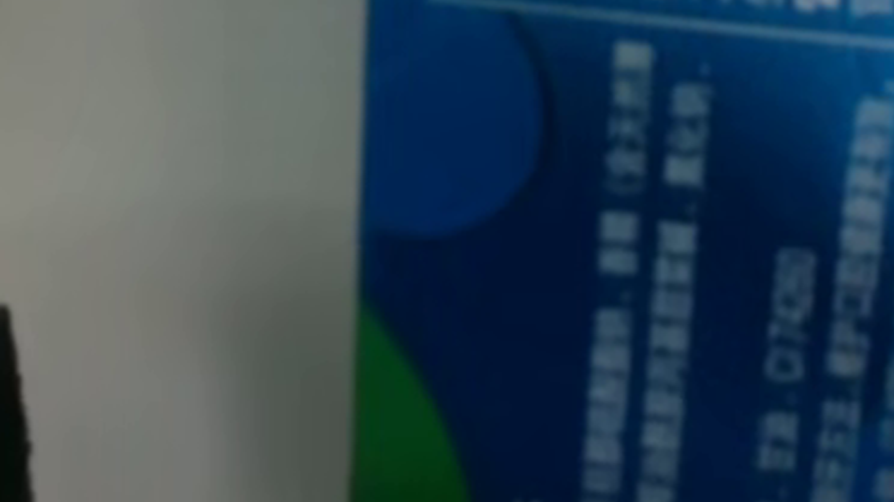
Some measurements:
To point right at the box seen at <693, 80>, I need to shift 1 cm to the right and 4 cm up.
